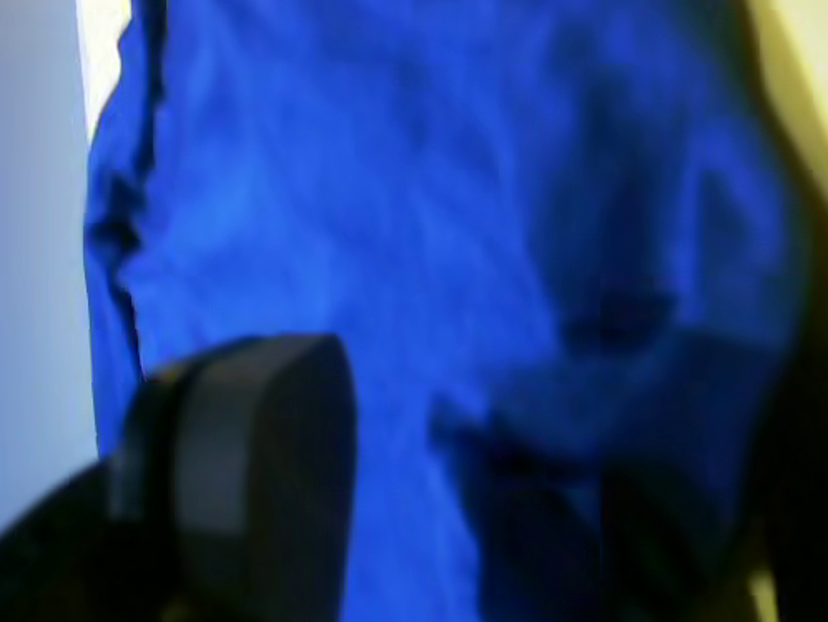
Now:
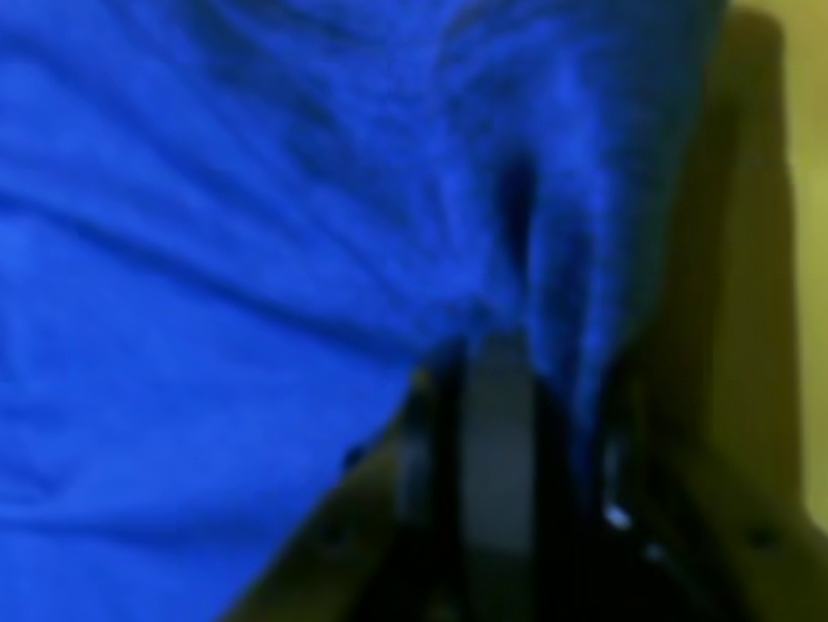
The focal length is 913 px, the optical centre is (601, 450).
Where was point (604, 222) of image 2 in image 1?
moved
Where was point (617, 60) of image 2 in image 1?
moved
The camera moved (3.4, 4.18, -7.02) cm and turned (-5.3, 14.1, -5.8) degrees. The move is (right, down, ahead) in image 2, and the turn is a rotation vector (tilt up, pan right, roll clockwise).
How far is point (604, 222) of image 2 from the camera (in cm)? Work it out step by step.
Match in image 1: it moved, so can't triangulate
Estimated depth ≈ 10.5 cm
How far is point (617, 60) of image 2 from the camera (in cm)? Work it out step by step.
Match in image 1: it moved, so can't triangulate
Estimated depth ≈ 10.6 cm
